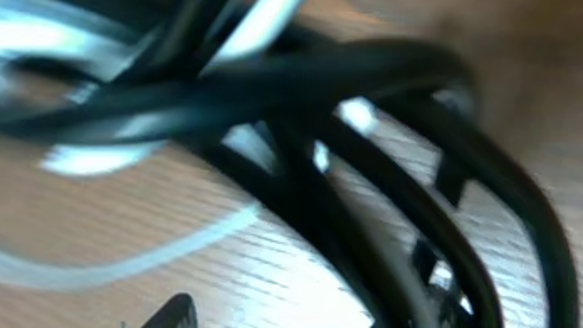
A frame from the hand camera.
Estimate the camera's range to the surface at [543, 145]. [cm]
14.3 cm
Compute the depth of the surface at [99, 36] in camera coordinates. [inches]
3.2 in
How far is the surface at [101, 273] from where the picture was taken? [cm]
22.0 cm
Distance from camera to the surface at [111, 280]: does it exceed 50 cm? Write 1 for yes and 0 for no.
0
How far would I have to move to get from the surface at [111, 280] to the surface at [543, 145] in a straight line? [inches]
6.5 in
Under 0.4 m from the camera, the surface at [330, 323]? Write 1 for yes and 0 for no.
1
